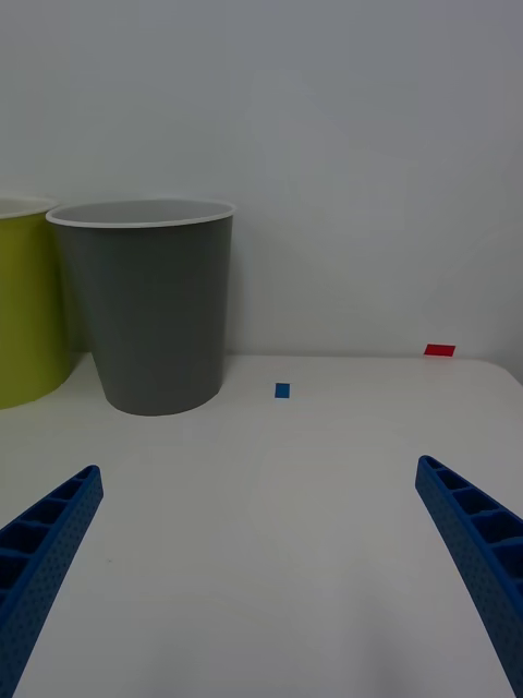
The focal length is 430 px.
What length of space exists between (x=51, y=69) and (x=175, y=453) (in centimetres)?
49.9

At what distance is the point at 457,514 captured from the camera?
0.117m

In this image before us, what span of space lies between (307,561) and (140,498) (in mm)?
170

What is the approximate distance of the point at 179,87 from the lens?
1.697 ft

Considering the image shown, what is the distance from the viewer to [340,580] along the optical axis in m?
0.314

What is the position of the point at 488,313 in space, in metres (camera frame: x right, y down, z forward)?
(0.316, -0.053, 0.580)

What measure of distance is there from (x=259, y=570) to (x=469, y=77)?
540mm

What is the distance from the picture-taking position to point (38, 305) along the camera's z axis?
53.8 cm

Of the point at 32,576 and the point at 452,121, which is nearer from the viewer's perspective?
the point at 32,576

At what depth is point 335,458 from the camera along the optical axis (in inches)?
17.16

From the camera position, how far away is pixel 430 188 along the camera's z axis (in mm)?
523

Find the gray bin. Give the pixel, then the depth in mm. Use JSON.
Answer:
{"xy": [149, 307], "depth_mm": 451}

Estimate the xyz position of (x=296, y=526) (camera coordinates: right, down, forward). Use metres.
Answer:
(0.034, 0.148, 0.365)

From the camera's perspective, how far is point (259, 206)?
1.853 ft

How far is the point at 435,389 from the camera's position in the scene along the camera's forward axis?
0.544 metres

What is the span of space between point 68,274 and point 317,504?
372 millimetres

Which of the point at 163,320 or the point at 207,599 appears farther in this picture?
the point at 163,320

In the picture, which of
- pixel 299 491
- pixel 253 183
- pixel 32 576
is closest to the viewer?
pixel 32 576
